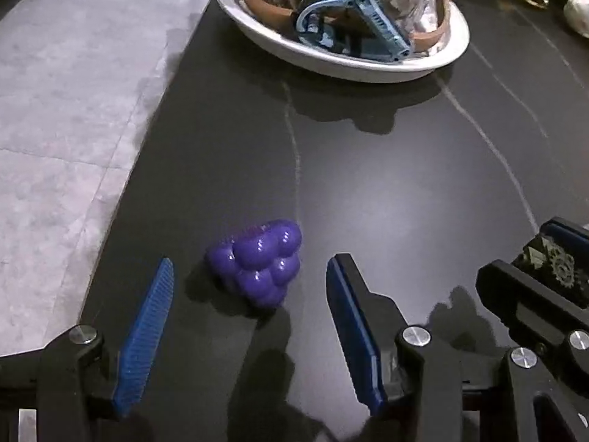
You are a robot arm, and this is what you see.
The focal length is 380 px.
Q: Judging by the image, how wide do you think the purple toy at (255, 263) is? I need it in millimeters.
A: 30 millimeters
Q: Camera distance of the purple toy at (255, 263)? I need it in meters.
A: 0.130 meters
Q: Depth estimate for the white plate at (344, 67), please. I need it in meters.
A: 0.224 meters
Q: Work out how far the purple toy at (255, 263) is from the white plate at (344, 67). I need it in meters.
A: 0.146 meters
